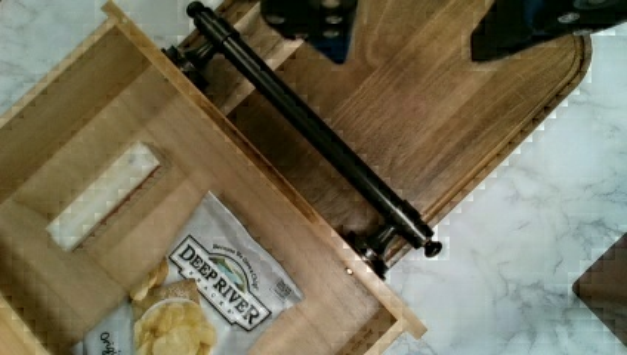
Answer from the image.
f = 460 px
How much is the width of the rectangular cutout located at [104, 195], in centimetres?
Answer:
about 3 centimetres
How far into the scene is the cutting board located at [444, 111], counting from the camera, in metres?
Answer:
about 0.45 metres
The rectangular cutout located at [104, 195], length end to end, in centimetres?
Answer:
about 12 centimetres
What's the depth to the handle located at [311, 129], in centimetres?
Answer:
about 38 centimetres
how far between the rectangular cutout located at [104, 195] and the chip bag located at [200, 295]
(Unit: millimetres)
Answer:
about 123 millimetres
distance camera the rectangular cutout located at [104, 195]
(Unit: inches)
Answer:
about 16 inches
